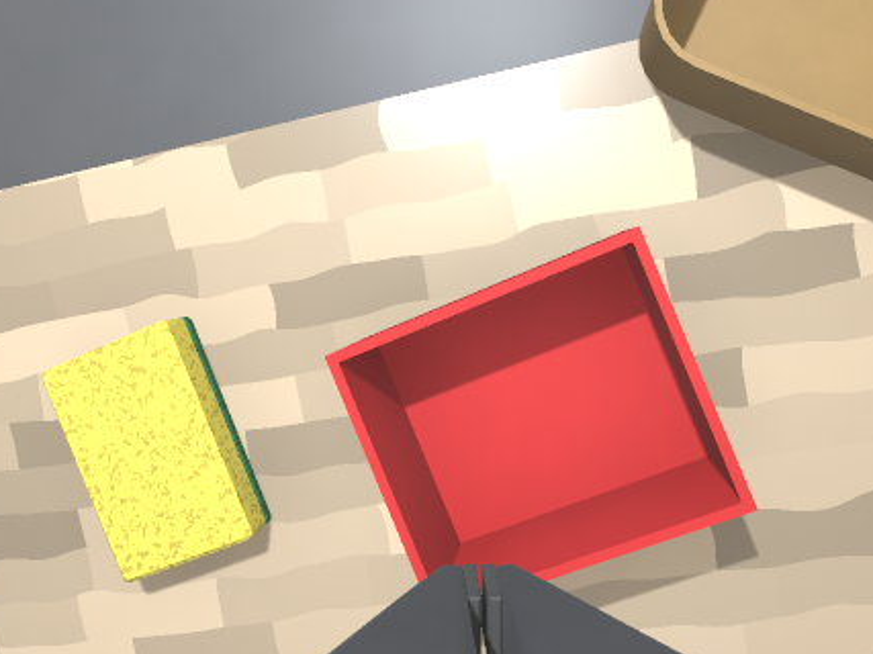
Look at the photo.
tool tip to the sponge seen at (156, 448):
235 mm
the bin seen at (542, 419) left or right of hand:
right
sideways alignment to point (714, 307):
right by 110 mm
